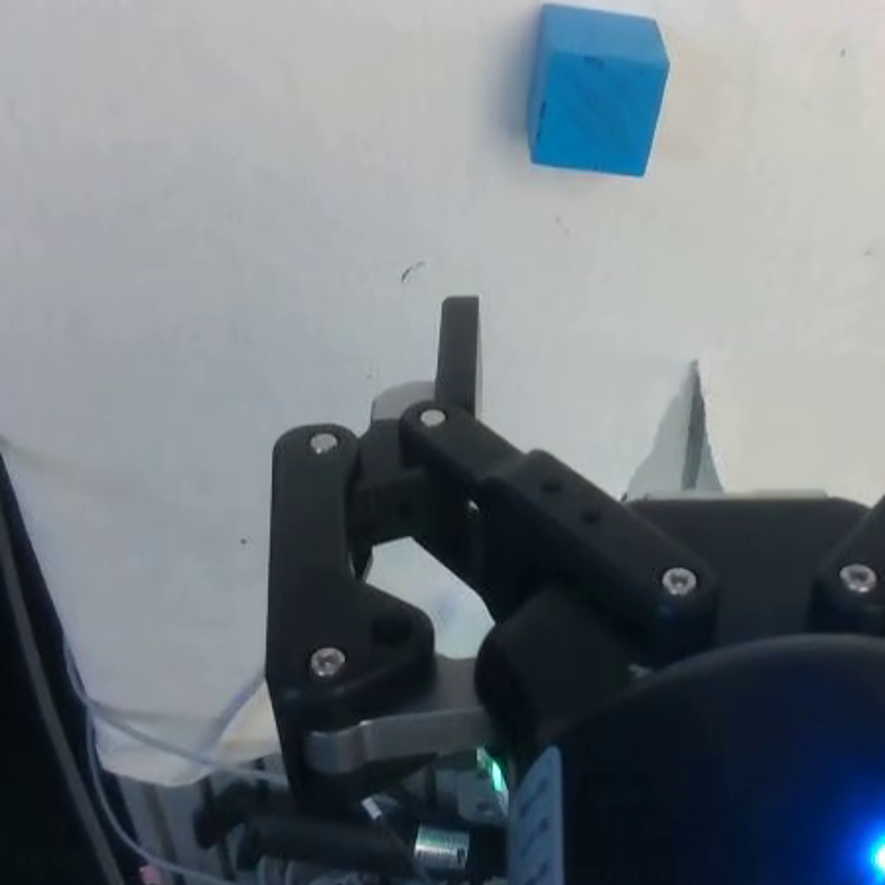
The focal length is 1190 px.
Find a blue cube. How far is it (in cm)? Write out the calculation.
Location: (600, 79)
Edge pixels: (533, 82), (660, 100)
Span in the image = sqrt((660 - 533)**2 + (100 - 82)**2) = 128 px
Physical span ~ 5.3 cm
Depth = focal length * physical span / span in the image = 1190 * 5.3 / 128 = 49.3 cm
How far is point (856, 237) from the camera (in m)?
0.589
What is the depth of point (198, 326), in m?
0.612
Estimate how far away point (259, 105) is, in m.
0.537
